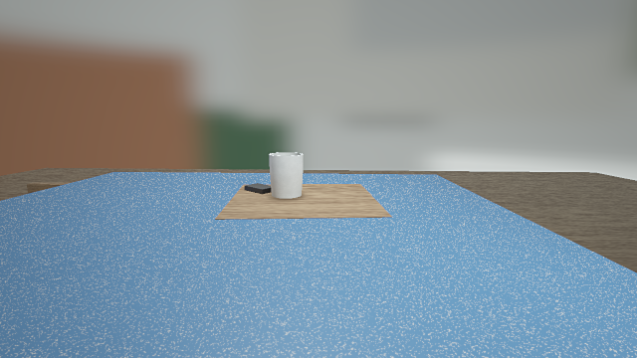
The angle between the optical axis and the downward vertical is 80°.
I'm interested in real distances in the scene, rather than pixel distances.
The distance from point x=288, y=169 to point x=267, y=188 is 101 mm.
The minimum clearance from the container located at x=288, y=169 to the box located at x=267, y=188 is 12 mm.
